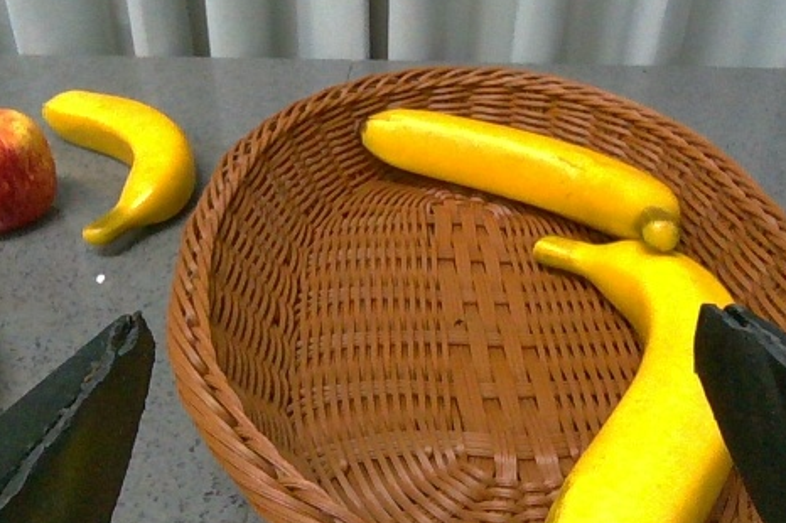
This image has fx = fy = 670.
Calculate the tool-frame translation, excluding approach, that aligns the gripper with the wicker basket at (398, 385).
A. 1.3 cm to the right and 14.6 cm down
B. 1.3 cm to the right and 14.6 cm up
A.

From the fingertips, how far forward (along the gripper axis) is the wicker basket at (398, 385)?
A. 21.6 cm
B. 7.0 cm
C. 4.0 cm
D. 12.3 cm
D.

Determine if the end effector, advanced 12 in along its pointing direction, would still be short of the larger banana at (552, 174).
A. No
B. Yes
A.

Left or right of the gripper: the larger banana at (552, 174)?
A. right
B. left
A.

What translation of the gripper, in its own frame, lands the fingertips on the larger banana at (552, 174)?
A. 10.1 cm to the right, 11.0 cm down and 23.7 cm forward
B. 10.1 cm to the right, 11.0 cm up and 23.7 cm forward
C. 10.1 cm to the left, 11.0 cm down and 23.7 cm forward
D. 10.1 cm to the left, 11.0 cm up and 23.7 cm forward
A.

